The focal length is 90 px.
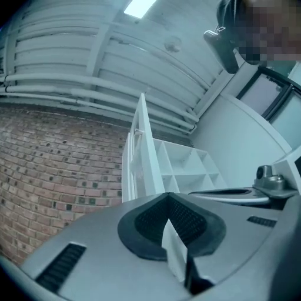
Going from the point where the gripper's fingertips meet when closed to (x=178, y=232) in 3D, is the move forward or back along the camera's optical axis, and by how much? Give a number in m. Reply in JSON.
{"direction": "back", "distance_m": 0.031}

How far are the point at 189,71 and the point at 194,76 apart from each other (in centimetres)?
12.9

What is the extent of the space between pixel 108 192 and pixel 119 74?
4.746ft

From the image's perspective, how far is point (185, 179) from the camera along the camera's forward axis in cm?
68.1

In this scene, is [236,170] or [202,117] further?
[202,117]

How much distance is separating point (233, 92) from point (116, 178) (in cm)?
215.9

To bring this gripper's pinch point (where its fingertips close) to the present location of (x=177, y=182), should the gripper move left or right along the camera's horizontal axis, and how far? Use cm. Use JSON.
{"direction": "right", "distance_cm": 19.4}

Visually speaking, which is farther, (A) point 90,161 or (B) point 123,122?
(B) point 123,122

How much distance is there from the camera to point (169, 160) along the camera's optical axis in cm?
98.4

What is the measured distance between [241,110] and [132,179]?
157.3 centimetres

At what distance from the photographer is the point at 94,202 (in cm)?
52.8

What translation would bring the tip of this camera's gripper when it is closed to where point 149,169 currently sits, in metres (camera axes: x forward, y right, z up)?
(0.062, -0.031, 0.016)

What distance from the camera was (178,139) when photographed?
1.513m

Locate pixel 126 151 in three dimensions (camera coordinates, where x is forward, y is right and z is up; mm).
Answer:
(605, -166, -10)

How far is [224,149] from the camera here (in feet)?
3.317

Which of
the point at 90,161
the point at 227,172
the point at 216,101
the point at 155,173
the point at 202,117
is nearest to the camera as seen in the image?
the point at 155,173

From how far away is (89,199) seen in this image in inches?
20.77

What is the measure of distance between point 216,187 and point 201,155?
16.77 inches

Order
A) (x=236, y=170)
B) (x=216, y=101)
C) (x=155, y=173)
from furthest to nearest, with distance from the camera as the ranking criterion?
(x=216, y=101) > (x=236, y=170) > (x=155, y=173)

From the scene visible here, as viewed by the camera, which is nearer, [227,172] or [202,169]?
[202,169]

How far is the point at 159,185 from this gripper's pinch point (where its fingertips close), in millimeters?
42

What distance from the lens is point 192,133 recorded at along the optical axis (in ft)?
5.473

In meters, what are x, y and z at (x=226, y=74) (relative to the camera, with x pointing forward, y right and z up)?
(0.876, 1.207, 1.304)

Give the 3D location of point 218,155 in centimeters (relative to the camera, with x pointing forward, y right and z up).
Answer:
(109.0, 102.0, -7.0)

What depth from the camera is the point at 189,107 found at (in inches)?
60.60

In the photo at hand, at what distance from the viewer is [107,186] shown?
0.638 m

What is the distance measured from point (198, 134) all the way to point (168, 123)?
2.118 feet
